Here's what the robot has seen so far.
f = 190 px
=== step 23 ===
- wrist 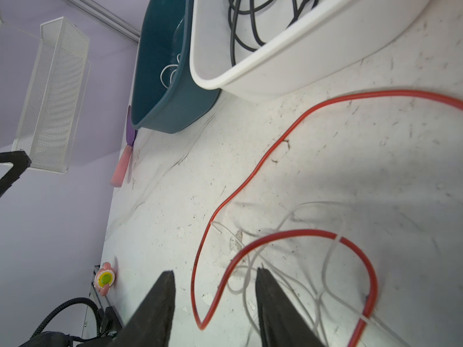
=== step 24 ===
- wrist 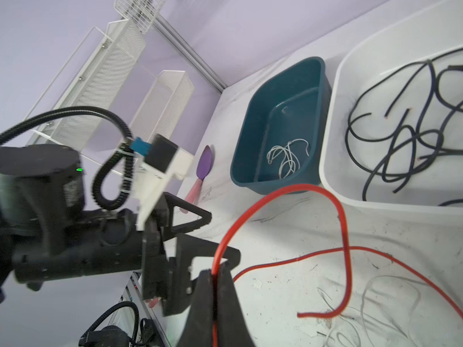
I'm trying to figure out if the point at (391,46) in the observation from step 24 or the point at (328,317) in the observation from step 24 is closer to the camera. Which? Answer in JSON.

{"result": "point at (328,317) in the observation from step 24"}

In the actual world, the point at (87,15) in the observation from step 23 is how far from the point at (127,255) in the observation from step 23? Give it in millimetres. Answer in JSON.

{"result_mm": 677}

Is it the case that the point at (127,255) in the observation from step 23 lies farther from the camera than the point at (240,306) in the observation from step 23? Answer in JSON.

{"result": true}

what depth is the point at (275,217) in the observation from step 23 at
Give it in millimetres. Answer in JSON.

{"result_mm": 162}

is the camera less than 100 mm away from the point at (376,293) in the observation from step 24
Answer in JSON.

{"result": false}

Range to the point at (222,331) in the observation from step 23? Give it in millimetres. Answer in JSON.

{"result_mm": 181}

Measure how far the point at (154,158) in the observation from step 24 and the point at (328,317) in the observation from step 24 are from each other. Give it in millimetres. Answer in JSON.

{"result_mm": 250}

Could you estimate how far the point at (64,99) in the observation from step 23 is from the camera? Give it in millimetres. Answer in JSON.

{"result_mm": 400}

